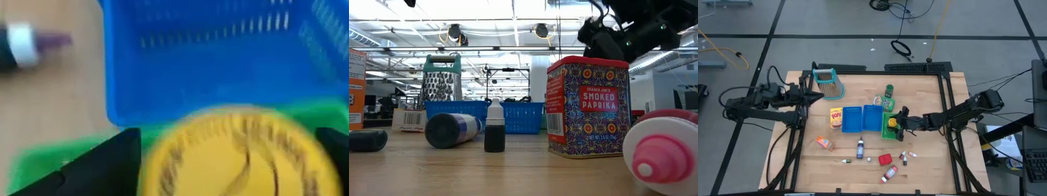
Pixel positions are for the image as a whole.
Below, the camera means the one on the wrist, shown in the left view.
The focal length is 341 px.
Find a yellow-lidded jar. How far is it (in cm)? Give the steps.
Location: (239, 189)
Edge pixels: (139, 189), (342, 189)
Size in pixels = 342 − 139 = 203 px
True size ≈ 4.3 cm
Distance from the camera = focal length × true size / size in pixels = 341 × 4.3 / 203 = 7.2 cm
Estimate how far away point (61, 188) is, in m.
0.065
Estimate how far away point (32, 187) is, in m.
0.066
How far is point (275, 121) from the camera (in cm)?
7.9
